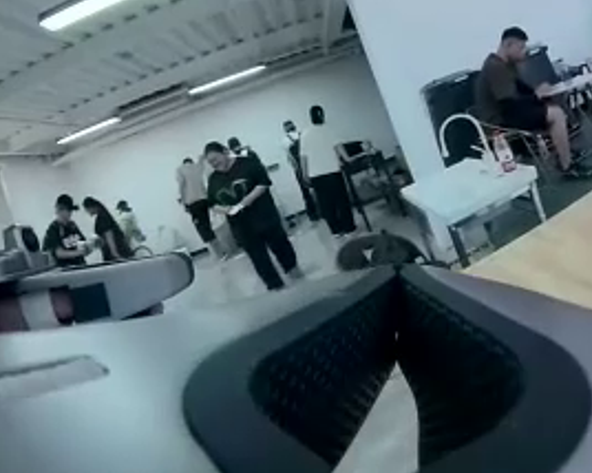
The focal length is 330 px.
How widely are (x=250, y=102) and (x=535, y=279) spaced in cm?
479.2

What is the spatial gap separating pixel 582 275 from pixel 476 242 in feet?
5.281

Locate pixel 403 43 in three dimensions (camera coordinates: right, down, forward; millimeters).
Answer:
(888, -1674, 2497)

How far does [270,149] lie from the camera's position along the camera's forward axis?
499.5 centimetres

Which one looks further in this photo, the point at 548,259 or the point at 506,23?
the point at 506,23

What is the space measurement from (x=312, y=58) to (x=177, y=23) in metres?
2.435

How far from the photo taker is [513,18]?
8.242ft

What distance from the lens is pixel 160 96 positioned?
4.783 metres

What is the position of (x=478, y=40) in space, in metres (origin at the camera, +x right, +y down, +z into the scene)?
(1.749, -1.857, 2.545)

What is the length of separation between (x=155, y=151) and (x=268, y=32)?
249.8 centimetres

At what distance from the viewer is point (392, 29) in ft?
7.281

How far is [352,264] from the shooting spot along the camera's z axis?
68.24 inches

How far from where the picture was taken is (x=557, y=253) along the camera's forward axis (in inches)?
28.87

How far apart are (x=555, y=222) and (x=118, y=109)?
5.640 metres

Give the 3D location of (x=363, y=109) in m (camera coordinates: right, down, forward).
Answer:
(0.982, -1.915, 4.848)

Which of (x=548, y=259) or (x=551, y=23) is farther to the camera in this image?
(x=551, y=23)

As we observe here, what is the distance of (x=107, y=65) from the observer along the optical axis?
11.617 feet

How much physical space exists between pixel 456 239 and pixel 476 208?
15.0cm

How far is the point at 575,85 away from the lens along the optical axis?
5.034ft

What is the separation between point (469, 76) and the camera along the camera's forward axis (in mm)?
2337
